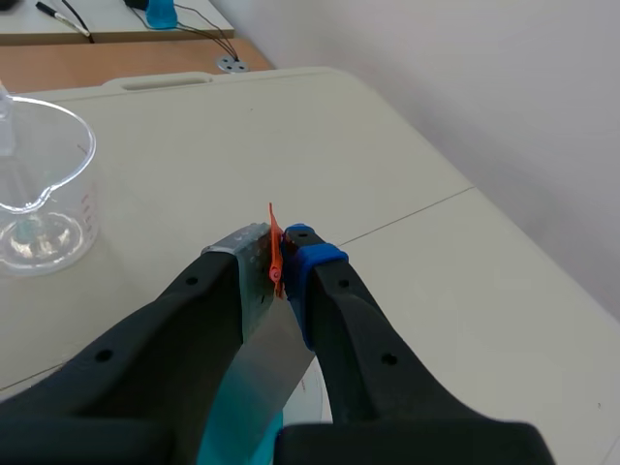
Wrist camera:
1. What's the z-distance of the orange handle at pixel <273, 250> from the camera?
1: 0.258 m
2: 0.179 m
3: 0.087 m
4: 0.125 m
4
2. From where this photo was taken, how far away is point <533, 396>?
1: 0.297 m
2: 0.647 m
1
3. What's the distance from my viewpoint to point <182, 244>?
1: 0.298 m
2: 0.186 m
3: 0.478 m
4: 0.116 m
1
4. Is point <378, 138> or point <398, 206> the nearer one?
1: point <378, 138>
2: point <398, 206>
2
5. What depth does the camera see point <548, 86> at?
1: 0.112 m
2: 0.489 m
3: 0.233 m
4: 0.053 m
2
